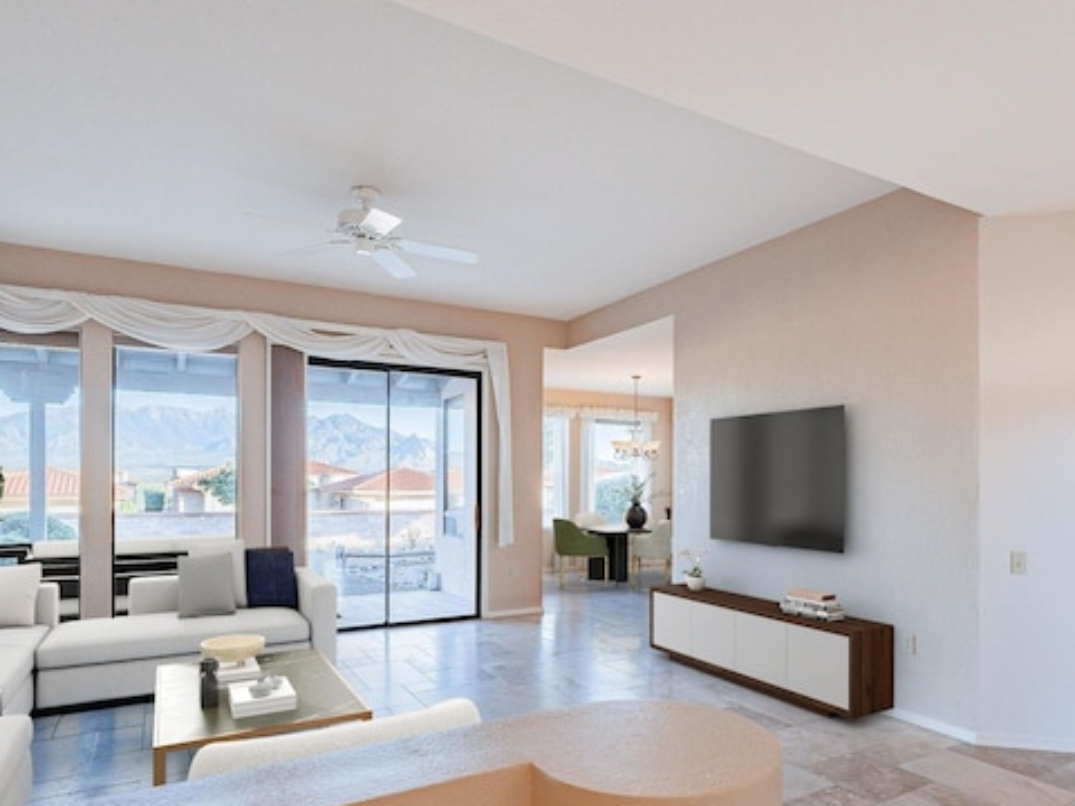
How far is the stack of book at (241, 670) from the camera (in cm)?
323.4
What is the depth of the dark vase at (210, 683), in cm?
297.2
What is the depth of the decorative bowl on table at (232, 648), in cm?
320.9
